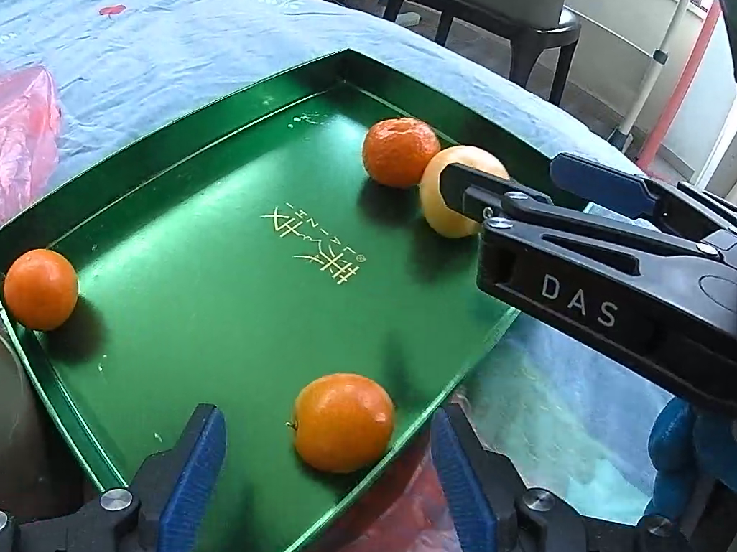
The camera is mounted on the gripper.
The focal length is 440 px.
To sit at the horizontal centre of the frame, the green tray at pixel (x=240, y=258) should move right.
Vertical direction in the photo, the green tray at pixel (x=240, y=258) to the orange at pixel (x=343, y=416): down.
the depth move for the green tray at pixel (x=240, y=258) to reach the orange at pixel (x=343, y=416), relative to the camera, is closer
